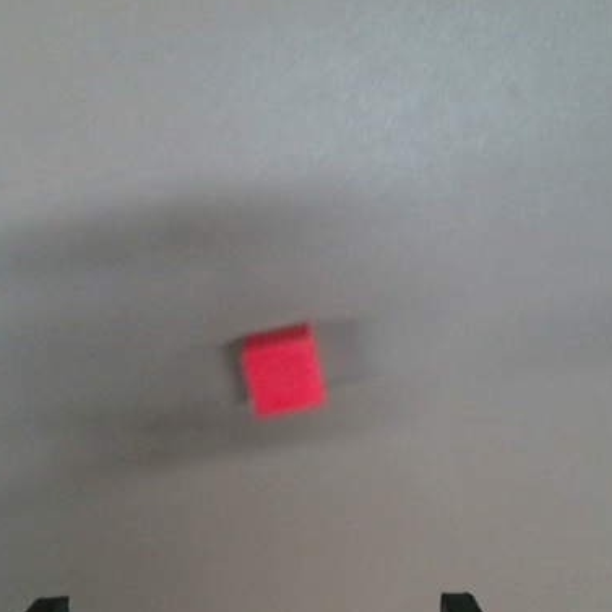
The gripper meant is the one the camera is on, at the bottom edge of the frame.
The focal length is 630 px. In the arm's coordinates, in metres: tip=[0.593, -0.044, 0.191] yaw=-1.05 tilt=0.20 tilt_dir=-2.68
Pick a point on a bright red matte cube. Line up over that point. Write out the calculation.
Bright red matte cube: pixel (278, 359)
Spot straight below the gripper: (276, 395)
Offset right in the picture ≈ 0.002 m
Offset up in the picture ≈ 0.019 m
Picture right, in the arm's axes = (cos(yaw), sin(yaw)) = (cos(-1.05), sin(-1.05)) = (0.498, -0.867)
Picture up, in the arm's axes = (-sin(yaw), cos(yaw)) = (0.867, 0.498)
Move = offset right × picture right + offset up × picture up = 0.002 × (0.498, -0.867) + 0.019 × (0.867, 0.498) = (0.017, 0.008) m
New position = tip + move = (0.593, -0.044) + (0.017, 0.008) = (0.610, -0.036) m
Length of the move = √(0.017² + 0.008²) = 0.019 m
Lined up to begin with (within 0.02 m)? 0.019 < 0.02, so yes
